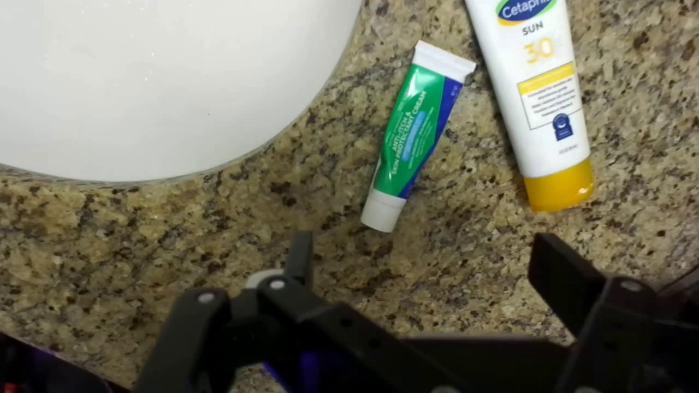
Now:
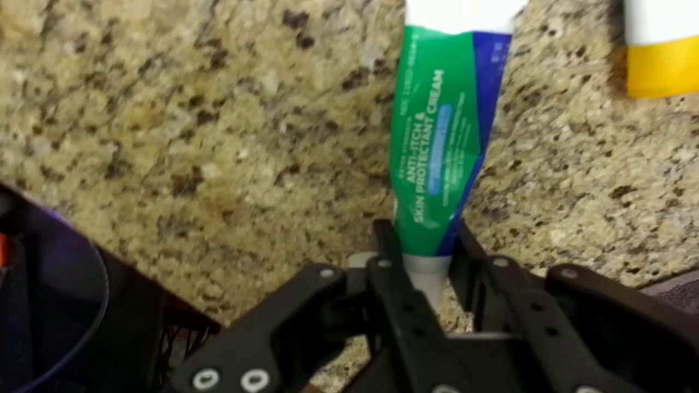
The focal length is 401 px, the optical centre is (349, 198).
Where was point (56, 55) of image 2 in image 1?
[89, 241]
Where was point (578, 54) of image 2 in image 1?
[490, 181]
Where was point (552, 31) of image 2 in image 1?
[469, 169]
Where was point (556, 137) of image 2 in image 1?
[489, 239]
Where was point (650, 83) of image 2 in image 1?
[543, 202]
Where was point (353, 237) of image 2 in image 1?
hidden
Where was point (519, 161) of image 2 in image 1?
[465, 260]
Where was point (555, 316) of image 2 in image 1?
on the gripper
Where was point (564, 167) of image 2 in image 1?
[501, 258]
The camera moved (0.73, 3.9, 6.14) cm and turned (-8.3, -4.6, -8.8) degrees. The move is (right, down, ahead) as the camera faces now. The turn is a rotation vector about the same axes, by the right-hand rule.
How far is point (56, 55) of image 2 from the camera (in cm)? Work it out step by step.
Match in image 1: (89, 241)
Lens distortion: small
Without the rotation = (89, 241) rotated by (8.3, 4.6, 8.8) degrees = (133, 146)
Disparity in y = 146 − 55 = 91 px
Pixels from centre = 146 − 198 = -52 px
Depth = (focal length × move down − pixels from centre × move ahead) / disparity = (401 × 3.9 − (-52) × 6.14) / 91 = (1563.9 − (-319.28)) / 91 = 1883.18 / 91 = 20.7 cm
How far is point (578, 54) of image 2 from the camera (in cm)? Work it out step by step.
Match in image 1: (490, 181)
Lens distortion: small
Without the rotation = (490, 181) rotated by (8.3, 4.6, 8.8) degrees = (535, 146)
Disparity in y = 146 − 54 = 92 px
Pixels from centre = 146 − 198 = -52 px
Depth = (focal length × move down − pixels from centre × move ahead) / disparity = (401 × 3.9 − (-52) × 6.14) / 92 = (1563.9 − (-319.28)) / 92 = 1883.18 / 92 = 20.5 cm
